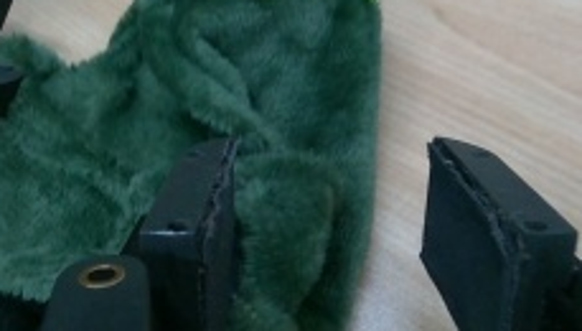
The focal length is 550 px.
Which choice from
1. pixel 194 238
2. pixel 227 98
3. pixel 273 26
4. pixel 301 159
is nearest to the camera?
pixel 194 238

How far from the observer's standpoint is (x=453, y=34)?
0.172 metres

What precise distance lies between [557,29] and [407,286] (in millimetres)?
94

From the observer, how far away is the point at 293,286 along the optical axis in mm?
86

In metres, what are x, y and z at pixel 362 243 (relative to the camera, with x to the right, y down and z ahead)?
(0.017, 0.019, 0.136)

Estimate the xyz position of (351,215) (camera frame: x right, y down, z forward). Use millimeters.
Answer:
(15, 12, 136)

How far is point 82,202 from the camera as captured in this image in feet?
0.446

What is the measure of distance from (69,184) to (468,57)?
119mm

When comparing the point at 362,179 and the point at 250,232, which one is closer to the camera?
the point at 250,232

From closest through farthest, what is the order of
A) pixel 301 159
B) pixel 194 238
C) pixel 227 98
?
pixel 194 238 → pixel 301 159 → pixel 227 98

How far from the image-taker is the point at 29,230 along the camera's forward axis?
134 millimetres

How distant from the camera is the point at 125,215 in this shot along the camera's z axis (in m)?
0.128

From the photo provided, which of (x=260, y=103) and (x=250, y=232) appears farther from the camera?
(x=260, y=103)

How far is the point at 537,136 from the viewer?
15.1 centimetres

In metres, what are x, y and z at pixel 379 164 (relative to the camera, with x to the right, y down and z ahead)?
(0.025, 0.000, 0.154)

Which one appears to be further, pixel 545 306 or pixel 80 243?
pixel 80 243

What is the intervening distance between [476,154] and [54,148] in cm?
11.3

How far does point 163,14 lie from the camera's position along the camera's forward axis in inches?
5.89

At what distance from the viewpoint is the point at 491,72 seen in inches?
6.43

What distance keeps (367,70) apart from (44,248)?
0.091 meters

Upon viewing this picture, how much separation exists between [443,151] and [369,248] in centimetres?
5.1

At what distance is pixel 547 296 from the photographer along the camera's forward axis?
0.073 meters
